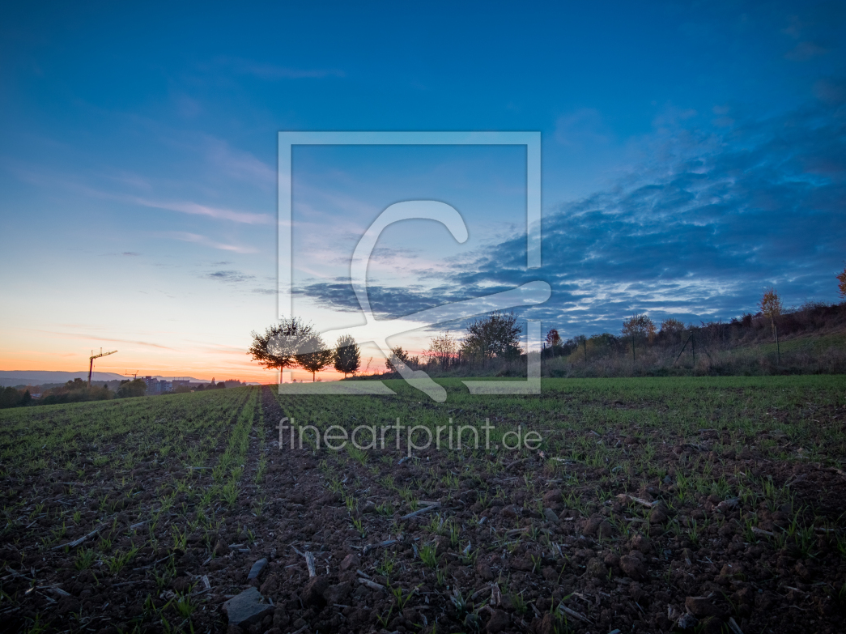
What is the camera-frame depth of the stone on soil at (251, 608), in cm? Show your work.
Opposite edges: (223, 608), (273, 606)
Actual size parallel to the image plane: about 29.0 cm
Size in pixels = sqrt((273 - 223)^2 + (608 - 606)^2) = 50 px
Focal length: about 430 px
Distance from the camera = focal length * actual size / size in pixels = 430 * 29.0 / 50 = 249.4 cm
